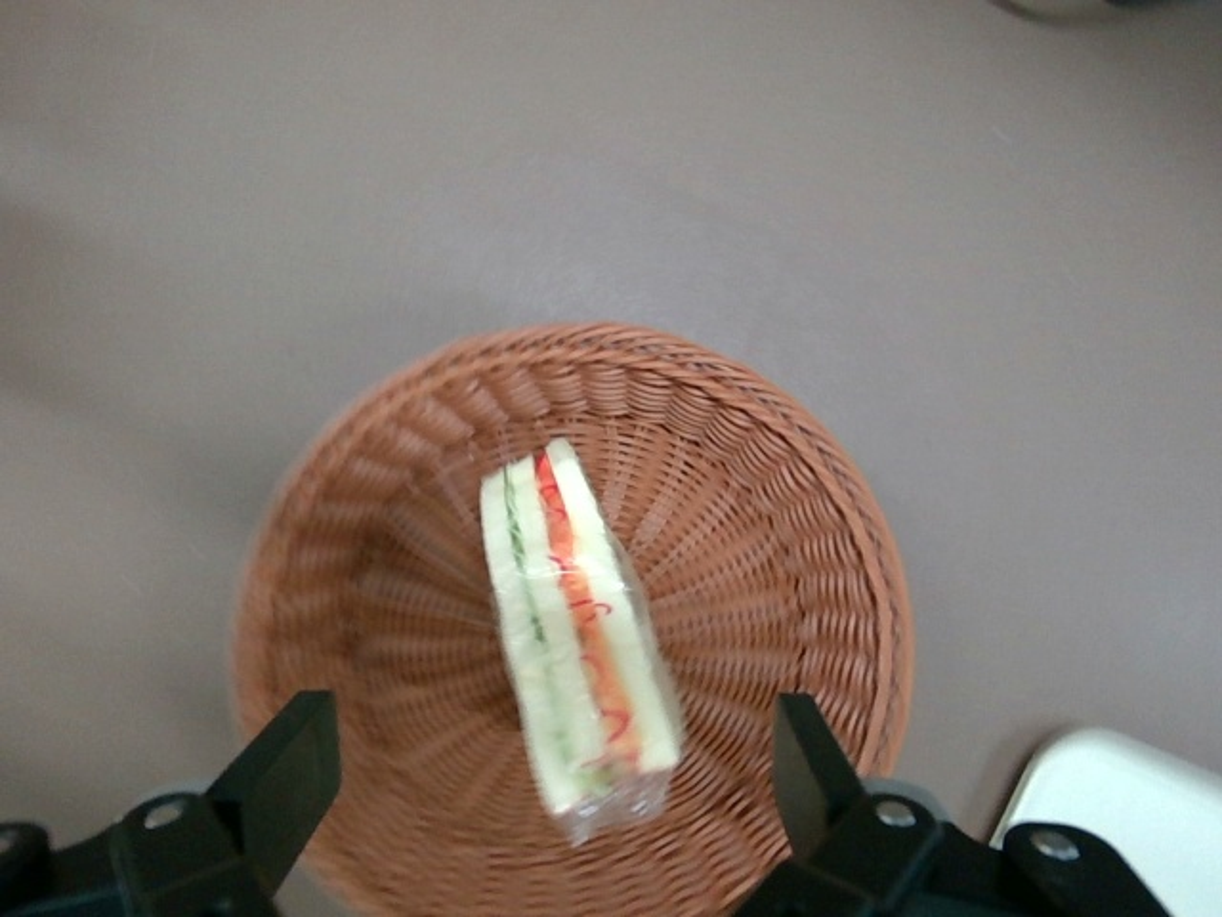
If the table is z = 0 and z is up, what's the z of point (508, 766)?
0.7 in.
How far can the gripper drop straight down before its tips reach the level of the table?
8.1 in.
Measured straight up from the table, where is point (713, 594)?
0.7 in.
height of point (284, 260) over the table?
0.0 in.
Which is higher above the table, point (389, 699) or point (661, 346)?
Point (661, 346).
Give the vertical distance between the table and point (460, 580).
0.7 in.
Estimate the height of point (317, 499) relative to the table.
1.9 in.
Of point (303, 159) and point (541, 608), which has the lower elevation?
Point (303, 159).
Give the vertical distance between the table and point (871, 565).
2.3 in.
